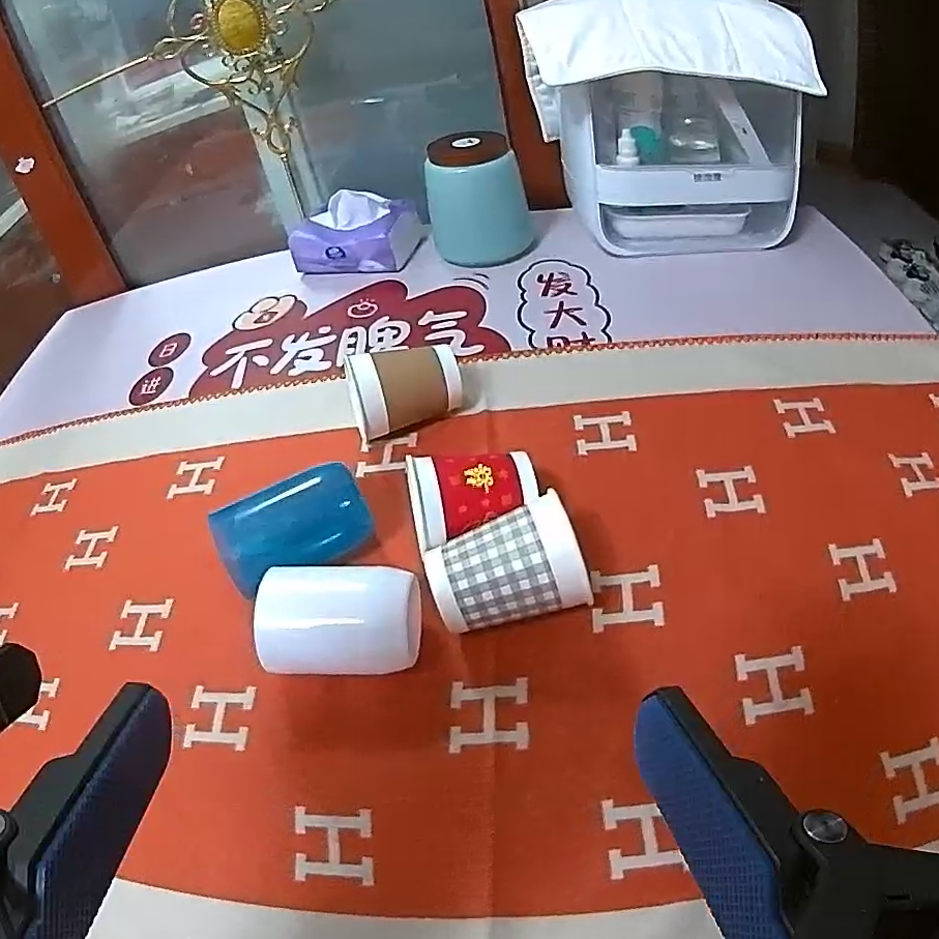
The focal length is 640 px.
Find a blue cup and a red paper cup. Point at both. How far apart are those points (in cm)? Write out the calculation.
Blue cup: pixel (314, 515), depth ≈ 42.7 cm
Red paper cup: pixel (458, 496), depth ≈ 39.7 cm
Gap in the image plane ≈ 9.5 cm
Depth gap = 42.7 − 39.7 = 3.0 cm
Distance = √(gap in the image plane² + depth gap²) = √(9.5² + 3.0²) = 10.0 cm
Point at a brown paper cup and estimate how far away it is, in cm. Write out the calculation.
Location: (401, 388)
Opposite edges: (352, 400), (461, 381)
Apparent size = √((461 − 352)² + (400 − 381)²) = 111 px
Physical size ≈ 8.9 cm
Distance from the camera = focal length × physical size / apparent size = 640 × 8.9 / 111 = 51.3 cm
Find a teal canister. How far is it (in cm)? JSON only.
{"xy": [475, 187], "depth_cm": 60.6}
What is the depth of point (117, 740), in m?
0.094
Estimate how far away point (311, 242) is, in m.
0.709
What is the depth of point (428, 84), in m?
0.673
